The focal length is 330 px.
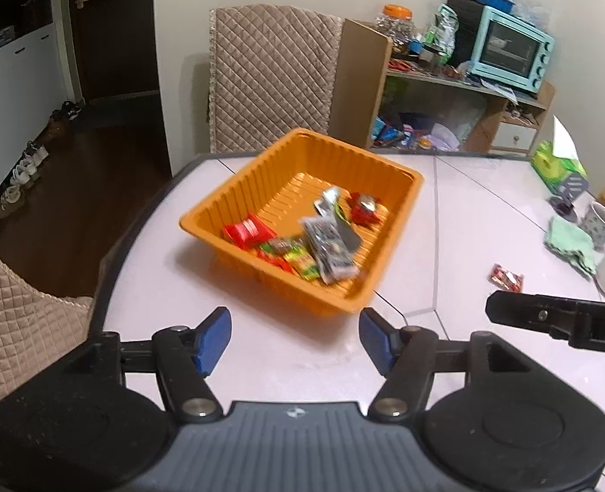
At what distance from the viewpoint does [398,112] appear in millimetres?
1309

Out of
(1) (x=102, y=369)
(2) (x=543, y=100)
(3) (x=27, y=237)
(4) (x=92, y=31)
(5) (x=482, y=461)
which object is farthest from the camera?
(4) (x=92, y=31)

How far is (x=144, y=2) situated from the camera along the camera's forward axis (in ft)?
5.86

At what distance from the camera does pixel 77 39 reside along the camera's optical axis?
187.3 cm

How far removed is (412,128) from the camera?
3.998ft

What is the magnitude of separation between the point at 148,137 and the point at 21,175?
0.92 meters

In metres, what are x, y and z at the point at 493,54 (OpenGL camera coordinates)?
(0.758, 0.740, -0.956)

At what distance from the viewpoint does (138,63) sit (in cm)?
216.1

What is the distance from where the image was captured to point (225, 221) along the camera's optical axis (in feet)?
1.27

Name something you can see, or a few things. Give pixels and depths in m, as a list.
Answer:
- green cloth [569, 244]: 0.450 m
- blue oven [510, 48]: 0.952 m
- tissue box [556, 167]: 0.592 m
- orange tray [349, 156]: 0.477 m

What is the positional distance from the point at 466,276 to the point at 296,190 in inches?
11.04

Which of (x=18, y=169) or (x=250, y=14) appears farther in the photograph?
(x=18, y=169)

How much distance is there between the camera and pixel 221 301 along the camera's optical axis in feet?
1.15

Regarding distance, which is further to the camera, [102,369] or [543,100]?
[543,100]

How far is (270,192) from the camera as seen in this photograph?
46.1cm

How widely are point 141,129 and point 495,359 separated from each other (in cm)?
238.9

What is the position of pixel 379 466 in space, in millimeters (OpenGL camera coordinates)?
(13, -37, -45)

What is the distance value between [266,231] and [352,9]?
112.5 centimetres
